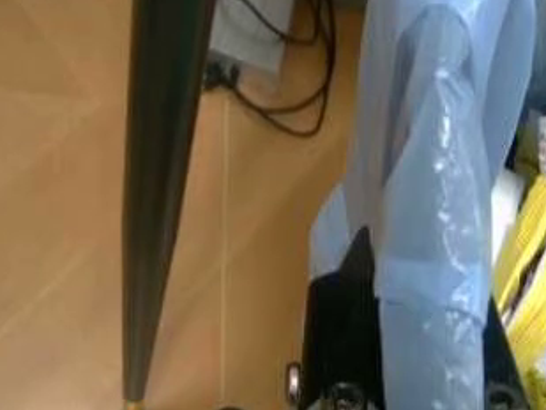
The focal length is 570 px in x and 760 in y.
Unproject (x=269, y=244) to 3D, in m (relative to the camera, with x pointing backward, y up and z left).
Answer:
(-0.884, -0.047, 0.002)

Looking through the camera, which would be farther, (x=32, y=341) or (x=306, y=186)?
(x=306, y=186)

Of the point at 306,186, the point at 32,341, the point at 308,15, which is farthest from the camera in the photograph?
the point at 308,15

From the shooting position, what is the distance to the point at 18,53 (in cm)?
93.8

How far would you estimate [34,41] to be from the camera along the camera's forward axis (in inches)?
37.39

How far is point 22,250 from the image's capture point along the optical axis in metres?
0.830

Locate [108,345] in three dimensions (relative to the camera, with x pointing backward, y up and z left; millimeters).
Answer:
(-797, -143, 218)

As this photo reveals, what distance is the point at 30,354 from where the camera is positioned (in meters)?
0.781

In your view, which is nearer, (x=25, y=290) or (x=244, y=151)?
(x=25, y=290)

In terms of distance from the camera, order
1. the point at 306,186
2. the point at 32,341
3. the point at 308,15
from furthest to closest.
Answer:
the point at 308,15, the point at 306,186, the point at 32,341

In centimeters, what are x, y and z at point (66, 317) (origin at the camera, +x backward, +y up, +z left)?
(-80.4, -11.5, 27.4)

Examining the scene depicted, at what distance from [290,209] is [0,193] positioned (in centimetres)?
41.1

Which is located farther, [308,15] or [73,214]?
[308,15]

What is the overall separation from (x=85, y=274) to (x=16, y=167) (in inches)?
6.30

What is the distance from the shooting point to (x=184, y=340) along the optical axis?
814mm

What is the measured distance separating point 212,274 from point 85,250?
177mm

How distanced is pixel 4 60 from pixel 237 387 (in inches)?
20.26

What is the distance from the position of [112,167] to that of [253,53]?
0.260 metres

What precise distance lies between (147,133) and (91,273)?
0.485 meters

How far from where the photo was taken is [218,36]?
959 millimetres

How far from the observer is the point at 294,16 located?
1.047m

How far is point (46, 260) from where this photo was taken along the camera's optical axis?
2.720 ft

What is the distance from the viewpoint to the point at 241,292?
33.50 inches
